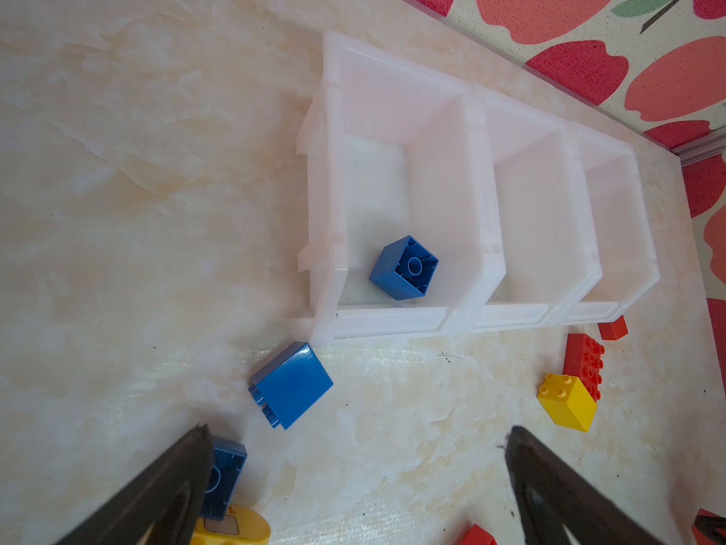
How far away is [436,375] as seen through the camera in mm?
276

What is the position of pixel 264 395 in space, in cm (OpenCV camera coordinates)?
(-5.9, 6.8, 18.2)

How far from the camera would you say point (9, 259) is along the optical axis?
16.3 cm

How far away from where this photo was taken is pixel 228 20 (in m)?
0.240

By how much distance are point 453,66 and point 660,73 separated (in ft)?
1.263

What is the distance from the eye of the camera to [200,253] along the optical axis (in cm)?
20.6

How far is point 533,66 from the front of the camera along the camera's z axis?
1.516ft

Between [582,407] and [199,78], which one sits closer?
[199,78]

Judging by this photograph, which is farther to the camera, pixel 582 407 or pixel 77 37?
pixel 582 407

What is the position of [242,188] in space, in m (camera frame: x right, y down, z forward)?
(-0.090, -0.059, 0.225)

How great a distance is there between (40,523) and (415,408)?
235mm

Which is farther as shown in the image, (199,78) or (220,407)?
(199,78)

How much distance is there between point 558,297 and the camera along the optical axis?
285 mm

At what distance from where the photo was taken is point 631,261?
33.5 cm

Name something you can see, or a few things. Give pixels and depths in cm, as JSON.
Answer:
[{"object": "tipped blue brick", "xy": [291, 385], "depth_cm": 19.0}]

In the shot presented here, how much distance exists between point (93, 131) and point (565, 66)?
0.590 m

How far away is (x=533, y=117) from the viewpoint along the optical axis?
0.269m

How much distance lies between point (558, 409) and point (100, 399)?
1.245 feet
